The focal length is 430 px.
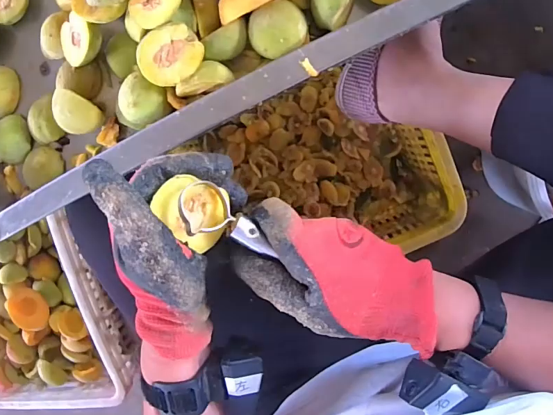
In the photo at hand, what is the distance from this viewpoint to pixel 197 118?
34.8 cm

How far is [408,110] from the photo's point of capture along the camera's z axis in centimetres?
42.3

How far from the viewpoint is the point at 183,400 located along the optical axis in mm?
286

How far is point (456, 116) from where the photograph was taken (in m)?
0.38

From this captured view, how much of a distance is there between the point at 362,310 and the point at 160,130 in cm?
21.9

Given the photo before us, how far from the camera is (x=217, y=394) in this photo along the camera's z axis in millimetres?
312

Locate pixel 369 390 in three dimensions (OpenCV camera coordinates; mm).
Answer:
(78, 156, 332)

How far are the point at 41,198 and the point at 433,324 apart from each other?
353 millimetres

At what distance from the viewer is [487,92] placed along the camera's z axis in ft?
1.17

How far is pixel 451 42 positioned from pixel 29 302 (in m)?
0.91

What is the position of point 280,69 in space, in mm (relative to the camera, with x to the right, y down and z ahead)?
(3, -113, 339)

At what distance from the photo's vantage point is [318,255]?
270 millimetres

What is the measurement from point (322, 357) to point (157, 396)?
0.785ft

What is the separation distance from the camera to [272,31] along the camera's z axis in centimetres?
33.4

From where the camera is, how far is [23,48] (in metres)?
0.41

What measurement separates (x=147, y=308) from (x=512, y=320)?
26.2cm

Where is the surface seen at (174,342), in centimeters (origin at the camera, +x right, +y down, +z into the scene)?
(-6.8, 9.4, 27.7)

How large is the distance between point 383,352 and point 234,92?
0.27 metres
